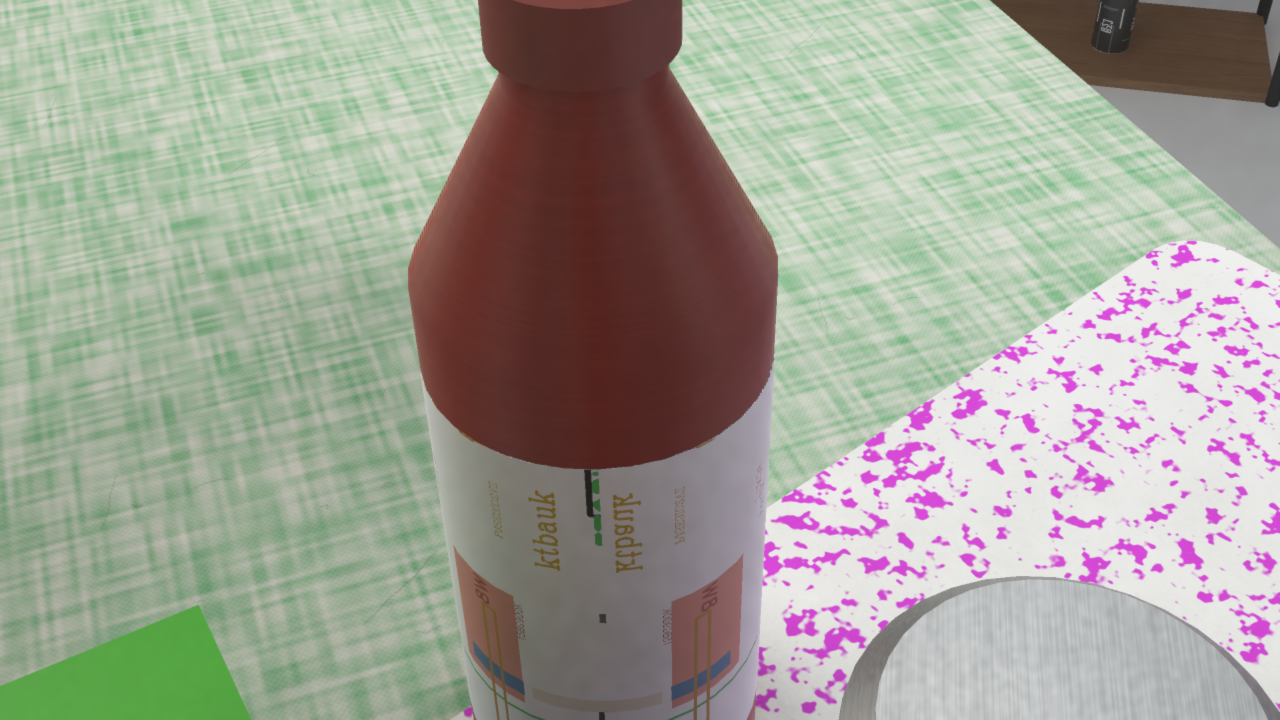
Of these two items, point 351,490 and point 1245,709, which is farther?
point 351,490

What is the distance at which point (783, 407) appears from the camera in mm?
410

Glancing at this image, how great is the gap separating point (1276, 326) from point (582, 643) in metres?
0.258

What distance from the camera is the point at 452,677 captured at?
0.345 meters

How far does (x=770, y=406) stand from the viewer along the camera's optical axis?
0.874ft

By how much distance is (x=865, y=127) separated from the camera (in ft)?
1.690

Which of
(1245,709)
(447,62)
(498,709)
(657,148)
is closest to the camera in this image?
(1245,709)

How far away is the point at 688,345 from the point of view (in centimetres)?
23.2

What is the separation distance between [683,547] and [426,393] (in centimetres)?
5.1

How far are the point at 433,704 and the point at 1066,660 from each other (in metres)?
0.191

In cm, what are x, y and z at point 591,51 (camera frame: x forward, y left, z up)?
(21.1, 0.7, 4.3)

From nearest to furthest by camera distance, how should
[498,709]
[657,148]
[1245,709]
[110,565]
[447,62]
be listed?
1. [1245,709]
2. [657,148]
3. [498,709]
4. [110,565]
5. [447,62]

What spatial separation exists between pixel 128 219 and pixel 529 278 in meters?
0.296

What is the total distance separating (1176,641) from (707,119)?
0.361 m

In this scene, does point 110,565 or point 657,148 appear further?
point 110,565

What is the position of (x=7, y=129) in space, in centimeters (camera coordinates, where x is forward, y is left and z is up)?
(52.4, 22.0, 8.0)

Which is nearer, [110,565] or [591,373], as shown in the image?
[591,373]

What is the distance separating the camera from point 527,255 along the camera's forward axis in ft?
0.744

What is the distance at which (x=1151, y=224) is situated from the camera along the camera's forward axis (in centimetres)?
47.0

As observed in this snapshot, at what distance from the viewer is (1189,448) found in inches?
15.56

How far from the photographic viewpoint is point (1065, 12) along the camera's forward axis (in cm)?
225.9

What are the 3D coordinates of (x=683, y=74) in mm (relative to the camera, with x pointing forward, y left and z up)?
(544, -16, 103)

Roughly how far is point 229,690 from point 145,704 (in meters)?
0.016
